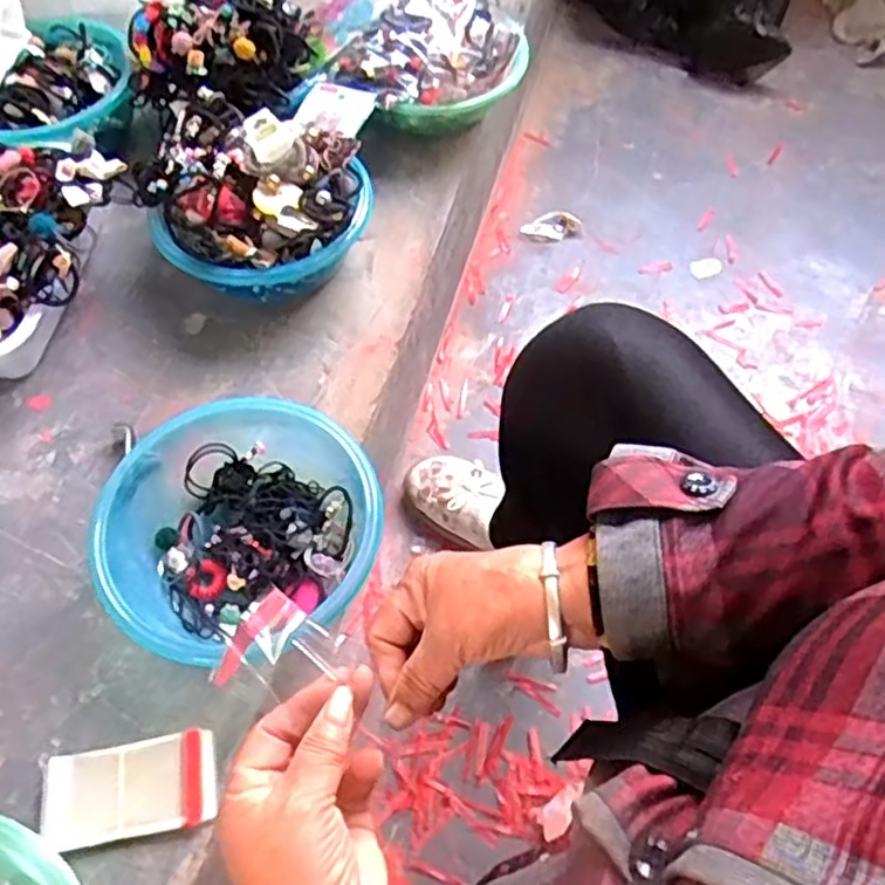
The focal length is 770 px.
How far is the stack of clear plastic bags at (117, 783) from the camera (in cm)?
57.5
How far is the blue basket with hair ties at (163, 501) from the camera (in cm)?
65.0
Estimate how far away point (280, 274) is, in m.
0.735
